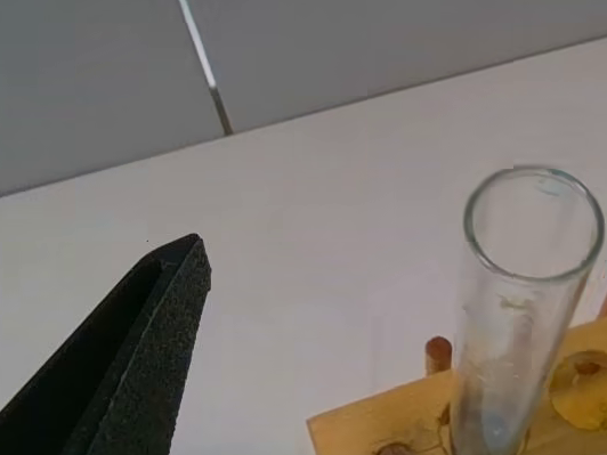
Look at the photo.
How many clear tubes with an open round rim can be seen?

There is one clear open-rimmed tube.

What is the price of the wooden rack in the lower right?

I can't tell its price from the photo.

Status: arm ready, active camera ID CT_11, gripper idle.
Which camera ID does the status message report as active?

The active camera ID is CT_11.

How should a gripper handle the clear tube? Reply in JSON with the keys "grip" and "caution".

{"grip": "hold gently around the sides and lift straight up", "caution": "avoid squeezing hard or knocking the rim, as it may break"}

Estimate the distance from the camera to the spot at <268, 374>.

Around 29.8 cm.

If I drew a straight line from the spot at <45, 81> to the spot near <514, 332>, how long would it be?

Somewhere around 26.2 cm.

